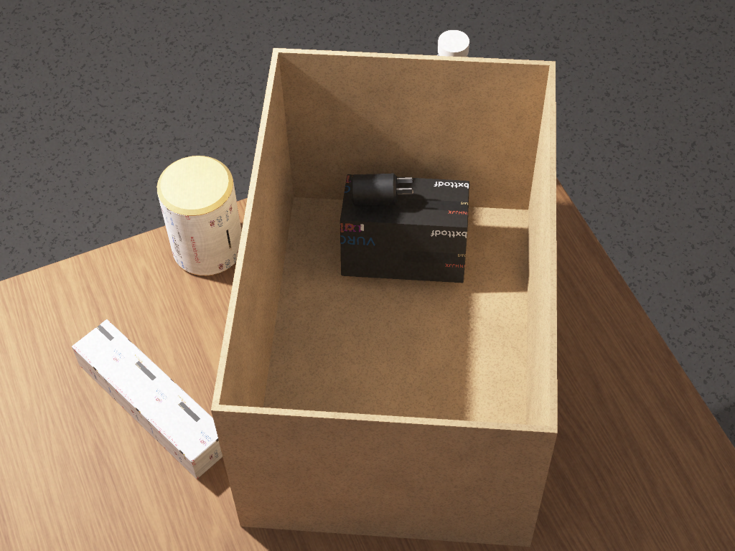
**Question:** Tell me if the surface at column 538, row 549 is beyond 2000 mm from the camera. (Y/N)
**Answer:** N

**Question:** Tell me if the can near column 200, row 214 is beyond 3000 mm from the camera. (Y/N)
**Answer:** N

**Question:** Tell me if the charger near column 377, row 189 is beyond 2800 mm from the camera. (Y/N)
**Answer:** N

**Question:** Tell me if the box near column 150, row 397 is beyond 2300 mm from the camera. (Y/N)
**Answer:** N

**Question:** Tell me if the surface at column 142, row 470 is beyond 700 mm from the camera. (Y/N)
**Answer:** Y

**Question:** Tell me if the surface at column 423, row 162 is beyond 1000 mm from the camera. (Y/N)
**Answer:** Y

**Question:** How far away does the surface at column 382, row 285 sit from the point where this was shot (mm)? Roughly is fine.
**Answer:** 1260 mm

